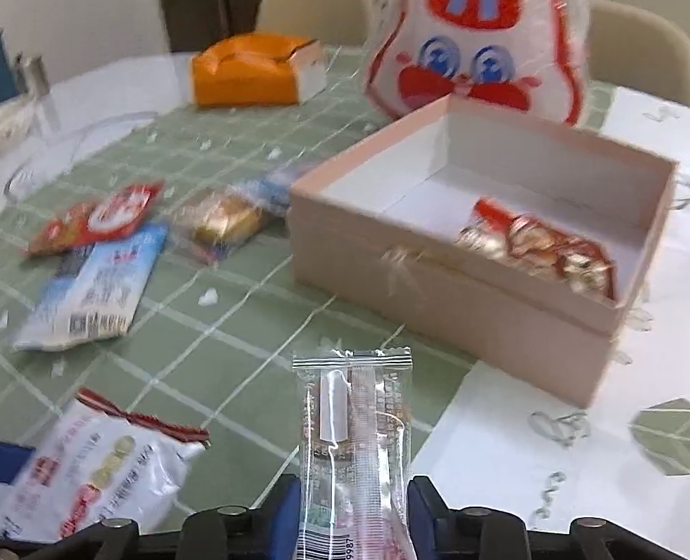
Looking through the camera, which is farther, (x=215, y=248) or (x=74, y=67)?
(x=74, y=67)

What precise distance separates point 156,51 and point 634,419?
2326 mm

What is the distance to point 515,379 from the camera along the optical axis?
0.261 meters

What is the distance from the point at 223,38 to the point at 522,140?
1830mm

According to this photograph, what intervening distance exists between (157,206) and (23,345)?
19.2 cm

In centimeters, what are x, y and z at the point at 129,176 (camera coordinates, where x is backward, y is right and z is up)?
(-52.1, -22.8, 11.7)

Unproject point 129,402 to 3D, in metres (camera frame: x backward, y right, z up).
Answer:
(-0.272, -0.122, -0.066)

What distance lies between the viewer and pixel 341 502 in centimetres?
12.7

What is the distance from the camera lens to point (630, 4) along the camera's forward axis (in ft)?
3.341

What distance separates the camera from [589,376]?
229 mm

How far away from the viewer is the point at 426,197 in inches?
15.99

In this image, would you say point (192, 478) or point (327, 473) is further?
point (192, 478)

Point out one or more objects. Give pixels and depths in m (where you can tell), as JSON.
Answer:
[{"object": "pink box", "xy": [487, 282], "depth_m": 0.244}, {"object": "orange box", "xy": [254, 68], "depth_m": 0.613}, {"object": "thin clear snack stick pack", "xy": [351, 493]}, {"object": "big rabbit-face bag", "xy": [480, 36], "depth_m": 0.414}, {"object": "green checked cloth", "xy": [240, 339], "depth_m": 0.304}]

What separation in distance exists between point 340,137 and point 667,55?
599 millimetres

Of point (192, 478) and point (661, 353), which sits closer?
point (192, 478)

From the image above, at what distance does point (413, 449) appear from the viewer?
234 millimetres

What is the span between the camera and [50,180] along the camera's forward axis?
558 mm

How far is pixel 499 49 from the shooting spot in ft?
1.360
